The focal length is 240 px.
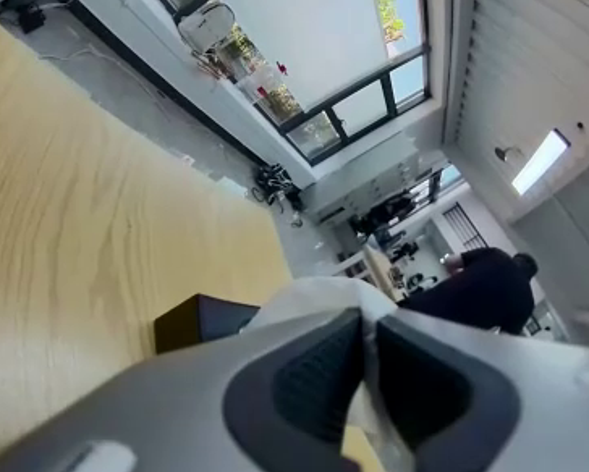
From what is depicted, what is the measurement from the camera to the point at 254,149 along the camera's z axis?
248.9 cm

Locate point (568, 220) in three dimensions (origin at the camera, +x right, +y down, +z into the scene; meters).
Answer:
(3.017, -0.009, 1.686)

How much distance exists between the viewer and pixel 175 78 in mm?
1559

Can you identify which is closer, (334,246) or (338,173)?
(338,173)

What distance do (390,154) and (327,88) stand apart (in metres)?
1.246

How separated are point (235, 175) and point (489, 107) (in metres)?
3.051

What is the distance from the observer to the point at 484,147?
2.734 m

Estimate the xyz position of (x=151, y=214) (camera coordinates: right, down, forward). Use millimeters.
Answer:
(-174, -21, 290)

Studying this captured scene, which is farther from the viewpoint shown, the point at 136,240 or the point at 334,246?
the point at 334,246

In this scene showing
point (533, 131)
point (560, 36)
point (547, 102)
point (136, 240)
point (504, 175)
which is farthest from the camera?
point (504, 175)

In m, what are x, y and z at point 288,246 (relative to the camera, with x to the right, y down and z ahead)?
(-0.058, 0.106, 2.486)

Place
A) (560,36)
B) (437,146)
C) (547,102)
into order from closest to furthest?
(560,36), (547,102), (437,146)

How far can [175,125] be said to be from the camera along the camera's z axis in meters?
1.690

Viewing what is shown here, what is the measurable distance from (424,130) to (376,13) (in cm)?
202.2

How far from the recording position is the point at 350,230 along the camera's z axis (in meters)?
4.476

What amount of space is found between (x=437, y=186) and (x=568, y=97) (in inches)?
150.14

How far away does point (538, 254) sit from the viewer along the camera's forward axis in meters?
2.669

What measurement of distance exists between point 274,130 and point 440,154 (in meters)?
3.431

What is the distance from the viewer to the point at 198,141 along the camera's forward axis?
1884 millimetres

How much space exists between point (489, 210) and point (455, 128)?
1.529m

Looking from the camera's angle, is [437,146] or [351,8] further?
[437,146]

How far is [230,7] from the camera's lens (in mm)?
1423

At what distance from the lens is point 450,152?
3.522 m
